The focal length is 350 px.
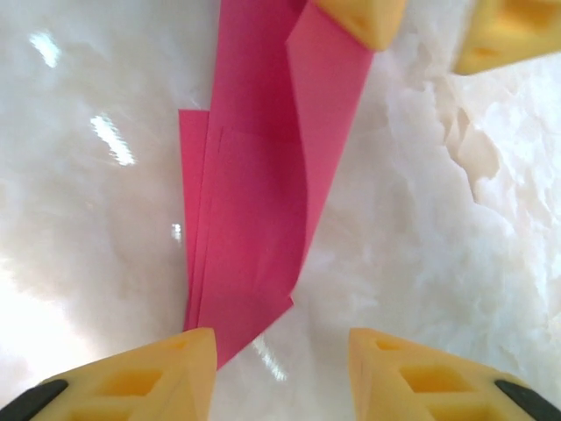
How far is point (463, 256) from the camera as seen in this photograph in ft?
0.543

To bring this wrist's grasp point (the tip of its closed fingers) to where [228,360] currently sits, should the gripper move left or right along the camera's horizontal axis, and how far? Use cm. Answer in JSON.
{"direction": "left", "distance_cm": 2.0}

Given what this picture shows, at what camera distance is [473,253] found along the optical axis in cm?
16.8

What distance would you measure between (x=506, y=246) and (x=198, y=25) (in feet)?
0.577

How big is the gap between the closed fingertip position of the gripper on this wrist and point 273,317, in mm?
40

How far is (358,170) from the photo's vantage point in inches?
5.63

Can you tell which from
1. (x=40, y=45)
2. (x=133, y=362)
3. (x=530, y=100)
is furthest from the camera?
(x=530, y=100)

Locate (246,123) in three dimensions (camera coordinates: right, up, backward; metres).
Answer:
(-0.012, 0.032, -0.122)

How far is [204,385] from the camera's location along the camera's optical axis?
3.26 inches

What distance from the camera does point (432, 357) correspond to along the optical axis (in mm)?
72

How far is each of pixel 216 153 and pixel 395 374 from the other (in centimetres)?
8.7

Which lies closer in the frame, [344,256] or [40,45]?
[40,45]

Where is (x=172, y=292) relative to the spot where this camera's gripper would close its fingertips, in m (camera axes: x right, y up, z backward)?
(-0.038, 0.008, -0.026)

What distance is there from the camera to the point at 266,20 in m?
0.121

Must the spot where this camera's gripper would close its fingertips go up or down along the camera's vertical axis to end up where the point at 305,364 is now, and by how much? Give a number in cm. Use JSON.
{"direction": "down", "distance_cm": 2.5}

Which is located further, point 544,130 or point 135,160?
point 544,130

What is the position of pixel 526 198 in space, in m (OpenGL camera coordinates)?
(0.130, 0.008, -0.180)

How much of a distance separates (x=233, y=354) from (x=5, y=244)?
0.268ft

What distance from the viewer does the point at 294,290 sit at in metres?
0.136

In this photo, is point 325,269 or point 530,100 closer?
point 325,269

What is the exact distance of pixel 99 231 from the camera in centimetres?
10.9

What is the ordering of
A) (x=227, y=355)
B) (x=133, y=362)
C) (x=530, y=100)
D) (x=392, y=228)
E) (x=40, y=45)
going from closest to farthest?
(x=133, y=362) < (x=40, y=45) < (x=227, y=355) < (x=392, y=228) < (x=530, y=100)

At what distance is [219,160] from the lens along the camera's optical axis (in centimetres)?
12.1

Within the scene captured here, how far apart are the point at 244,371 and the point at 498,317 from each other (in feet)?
0.447

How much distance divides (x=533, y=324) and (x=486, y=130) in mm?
112

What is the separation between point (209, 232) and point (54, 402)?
0.070 m

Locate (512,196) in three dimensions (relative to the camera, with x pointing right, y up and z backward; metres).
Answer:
(0.119, 0.009, -0.176)
